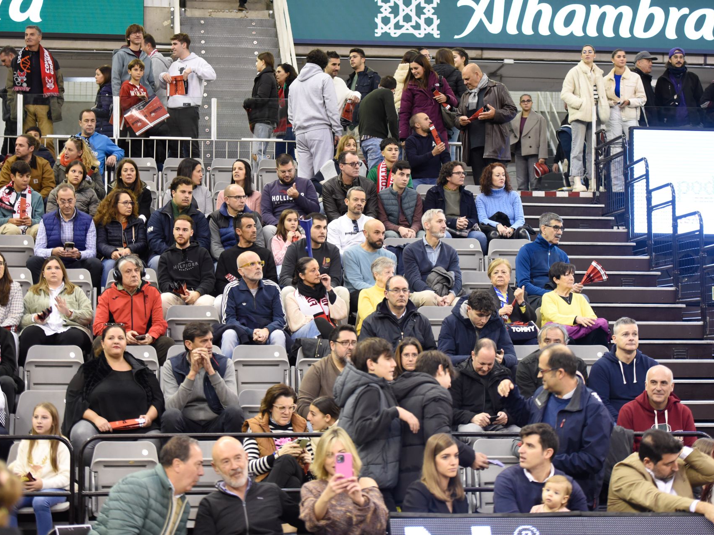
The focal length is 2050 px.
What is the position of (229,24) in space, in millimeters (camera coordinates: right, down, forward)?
(-2044, -3916, 32993)

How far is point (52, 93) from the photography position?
26.3 m

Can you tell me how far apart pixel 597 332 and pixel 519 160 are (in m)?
7.60

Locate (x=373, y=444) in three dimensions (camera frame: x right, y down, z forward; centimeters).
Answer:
(10, 103, 1198)

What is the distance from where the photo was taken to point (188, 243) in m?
19.0

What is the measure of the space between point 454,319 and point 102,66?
14.8 m

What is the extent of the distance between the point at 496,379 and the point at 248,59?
1775 centimetres

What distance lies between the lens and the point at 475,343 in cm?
1545

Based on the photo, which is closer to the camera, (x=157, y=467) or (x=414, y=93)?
(x=157, y=467)

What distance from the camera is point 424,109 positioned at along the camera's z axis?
24670 mm

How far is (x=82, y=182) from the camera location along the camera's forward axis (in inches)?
842

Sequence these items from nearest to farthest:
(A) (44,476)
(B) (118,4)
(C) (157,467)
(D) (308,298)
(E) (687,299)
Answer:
1. (C) (157,467)
2. (A) (44,476)
3. (D) (308,298)
4. (E) (687,299)
5. (B) (118,4)

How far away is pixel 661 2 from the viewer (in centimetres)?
3483

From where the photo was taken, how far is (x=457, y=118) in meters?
25.3

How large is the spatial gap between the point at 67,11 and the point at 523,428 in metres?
21.9

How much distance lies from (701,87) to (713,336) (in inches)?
362

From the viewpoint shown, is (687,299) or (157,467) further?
(687,299)

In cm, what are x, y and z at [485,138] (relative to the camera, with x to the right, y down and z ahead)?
(155, -155, 2467)

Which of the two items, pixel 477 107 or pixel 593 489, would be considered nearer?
pixel 593 489

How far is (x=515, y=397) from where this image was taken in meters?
14.6

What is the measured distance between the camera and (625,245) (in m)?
23.5

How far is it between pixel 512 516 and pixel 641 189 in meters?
13.3

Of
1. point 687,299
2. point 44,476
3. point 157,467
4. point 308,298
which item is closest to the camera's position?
point 157,467
